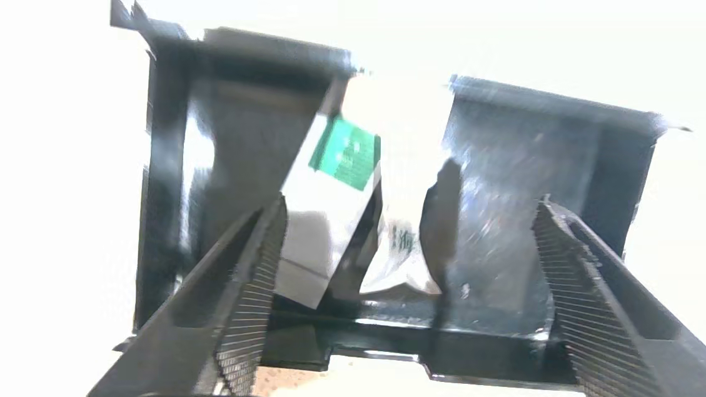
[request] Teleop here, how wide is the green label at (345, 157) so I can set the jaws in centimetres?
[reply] 3
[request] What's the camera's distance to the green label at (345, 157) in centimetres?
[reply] 21
